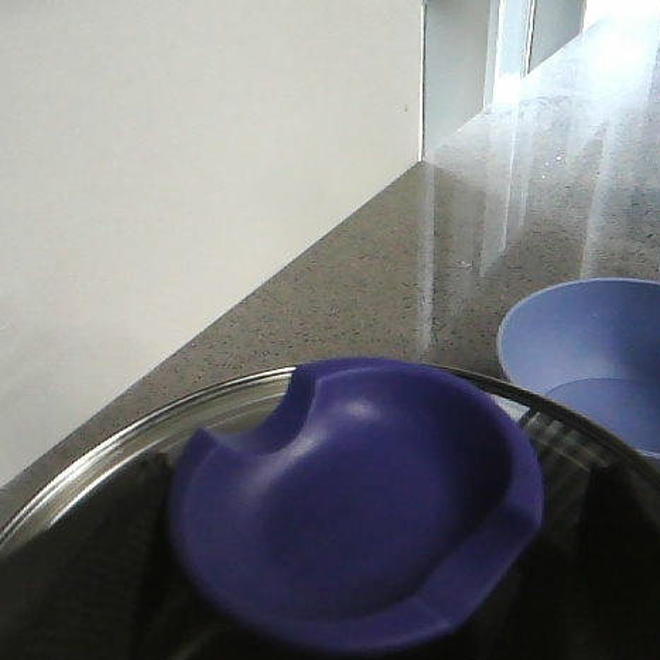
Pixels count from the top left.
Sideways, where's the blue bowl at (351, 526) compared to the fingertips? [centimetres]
0.5 centimetres left, roughly.
